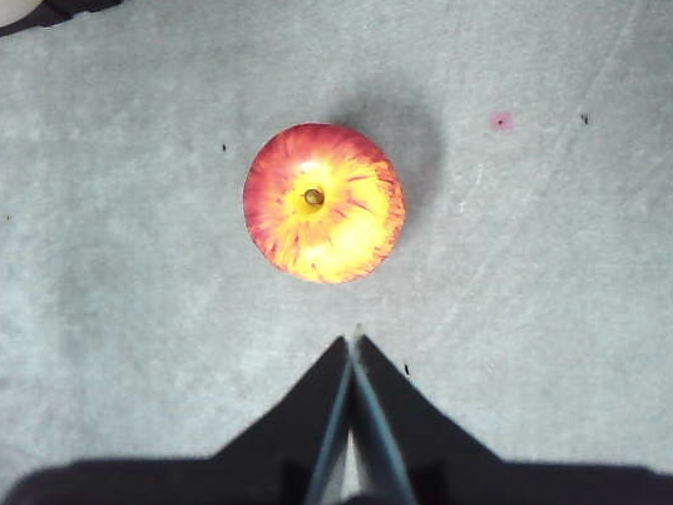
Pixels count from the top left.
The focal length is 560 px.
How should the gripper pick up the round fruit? Gently, around its sides
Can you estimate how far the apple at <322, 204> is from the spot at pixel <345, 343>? About 13.3 centimetres apart.
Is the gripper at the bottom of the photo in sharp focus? No, the gripper at the bottom looks blurry.
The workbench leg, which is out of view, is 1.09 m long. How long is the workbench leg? The workbench leg is 1.09 m long.
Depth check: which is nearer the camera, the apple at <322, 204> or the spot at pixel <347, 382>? The spot at pixel <347, 382> is closer to the camera.
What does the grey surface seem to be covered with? Fabric or felt-like material
